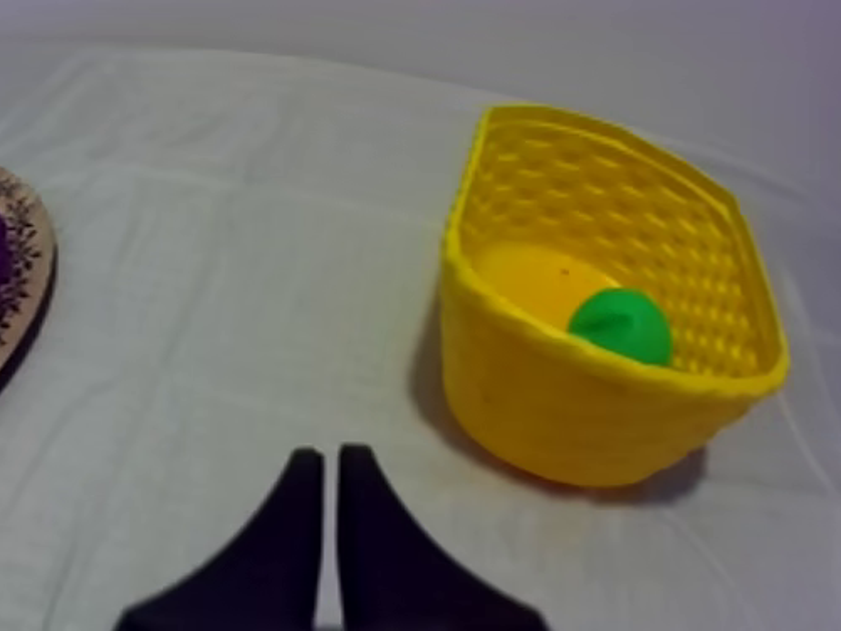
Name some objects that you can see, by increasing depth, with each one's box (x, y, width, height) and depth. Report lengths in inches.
- yellow basket: [440, 106, 349, 381], 10.1 in
- green toy fruit: [567, 289, 104, 77], 12.7 in

